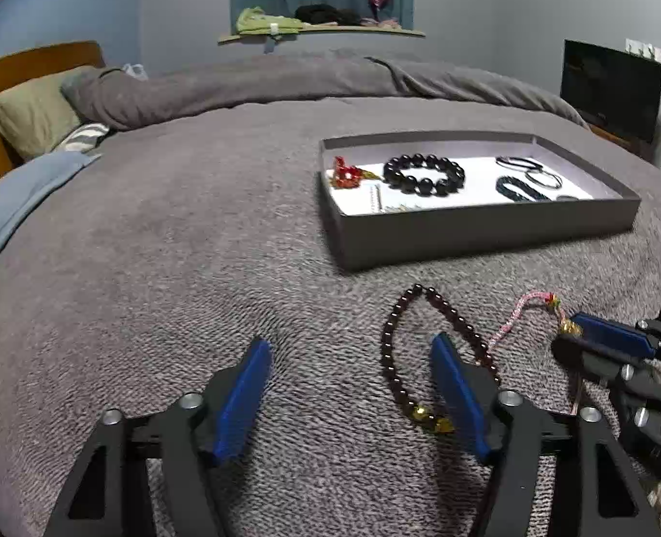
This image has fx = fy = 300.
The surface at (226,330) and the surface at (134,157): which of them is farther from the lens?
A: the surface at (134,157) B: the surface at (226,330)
A
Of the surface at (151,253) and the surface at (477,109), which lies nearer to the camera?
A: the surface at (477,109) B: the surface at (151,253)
B
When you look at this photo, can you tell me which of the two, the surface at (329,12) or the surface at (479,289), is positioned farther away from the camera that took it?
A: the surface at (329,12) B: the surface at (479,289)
A
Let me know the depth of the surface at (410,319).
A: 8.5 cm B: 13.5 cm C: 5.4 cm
B
